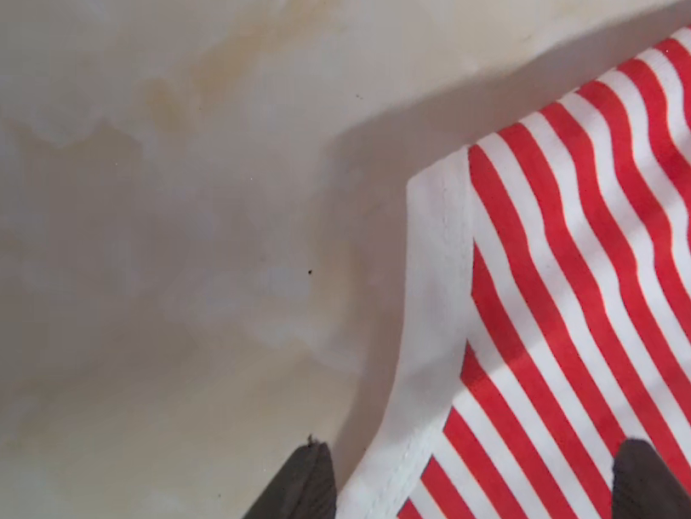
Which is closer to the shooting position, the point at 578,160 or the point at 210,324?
the point at 578,160

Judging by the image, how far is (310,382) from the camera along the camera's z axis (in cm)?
13.7

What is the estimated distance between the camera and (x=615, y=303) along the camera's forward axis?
12.2 cm

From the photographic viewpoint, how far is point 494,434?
132mm

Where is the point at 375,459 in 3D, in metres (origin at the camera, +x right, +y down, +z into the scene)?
(0.008, 0.040, 0.136)

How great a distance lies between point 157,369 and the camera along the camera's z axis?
0.14 m

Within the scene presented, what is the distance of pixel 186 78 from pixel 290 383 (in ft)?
0.21

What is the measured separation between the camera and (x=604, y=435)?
13.1 centimetres

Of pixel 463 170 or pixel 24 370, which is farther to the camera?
pixel 24 370

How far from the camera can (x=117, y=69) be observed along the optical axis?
0.12 metres

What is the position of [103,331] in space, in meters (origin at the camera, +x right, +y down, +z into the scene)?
(-0.049, 0.013, 0.137)

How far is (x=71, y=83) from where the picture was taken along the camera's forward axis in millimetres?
126

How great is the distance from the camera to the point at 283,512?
0.09 meters

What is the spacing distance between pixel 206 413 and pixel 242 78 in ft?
0.23

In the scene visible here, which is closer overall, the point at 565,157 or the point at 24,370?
the point at 565,157

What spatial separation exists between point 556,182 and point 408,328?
0.04 meters

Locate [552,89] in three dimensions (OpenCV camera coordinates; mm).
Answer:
(46, -35, 116)

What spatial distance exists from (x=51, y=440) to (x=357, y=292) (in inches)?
2.77

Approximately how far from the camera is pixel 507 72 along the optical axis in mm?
116

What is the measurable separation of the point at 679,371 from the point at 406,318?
0.07 meters

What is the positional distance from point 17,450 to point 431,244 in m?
0.10
